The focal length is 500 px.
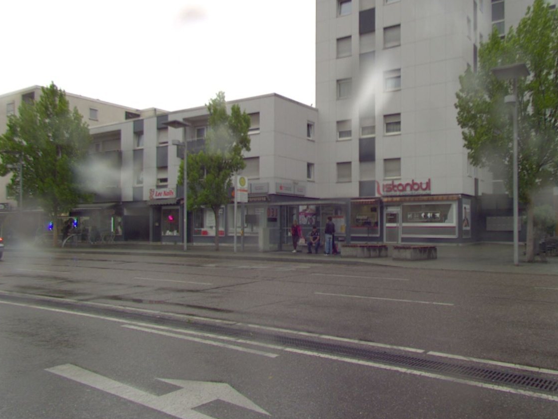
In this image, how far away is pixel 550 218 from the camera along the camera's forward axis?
912 inches

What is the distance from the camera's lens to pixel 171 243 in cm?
3577

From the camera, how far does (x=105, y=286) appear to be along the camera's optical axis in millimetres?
12607

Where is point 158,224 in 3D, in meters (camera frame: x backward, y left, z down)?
(-37.48, 8.87, 1.07)

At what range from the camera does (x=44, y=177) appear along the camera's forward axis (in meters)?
34.8

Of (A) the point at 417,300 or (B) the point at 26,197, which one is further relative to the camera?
(B) the point at 26,197

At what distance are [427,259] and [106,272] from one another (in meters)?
11.8

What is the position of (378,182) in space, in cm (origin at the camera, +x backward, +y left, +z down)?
(-3159, -639, -170)

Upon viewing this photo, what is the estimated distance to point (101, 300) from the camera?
32.5 feet

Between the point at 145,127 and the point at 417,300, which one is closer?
the point at 417,300

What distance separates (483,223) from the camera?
31676 millimetres

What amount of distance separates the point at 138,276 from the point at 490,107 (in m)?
12.6

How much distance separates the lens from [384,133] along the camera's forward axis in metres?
31.7

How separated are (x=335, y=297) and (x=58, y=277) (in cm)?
914

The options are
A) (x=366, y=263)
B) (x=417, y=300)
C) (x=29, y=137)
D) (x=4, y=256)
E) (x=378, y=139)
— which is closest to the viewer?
(x=417, y=300)

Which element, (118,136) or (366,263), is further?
(118,136)

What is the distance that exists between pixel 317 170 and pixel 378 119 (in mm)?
5407

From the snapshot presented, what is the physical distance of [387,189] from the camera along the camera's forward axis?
31219 millimetres

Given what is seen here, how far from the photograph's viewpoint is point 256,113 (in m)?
31.4

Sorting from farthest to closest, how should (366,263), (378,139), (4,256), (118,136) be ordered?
(118,136)
(378,139)
(4,256)
(366,263)

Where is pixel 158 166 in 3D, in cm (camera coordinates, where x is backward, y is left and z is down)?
(-3670, 870, -303)

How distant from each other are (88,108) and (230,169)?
112 ft

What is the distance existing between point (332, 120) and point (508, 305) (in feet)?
87.2
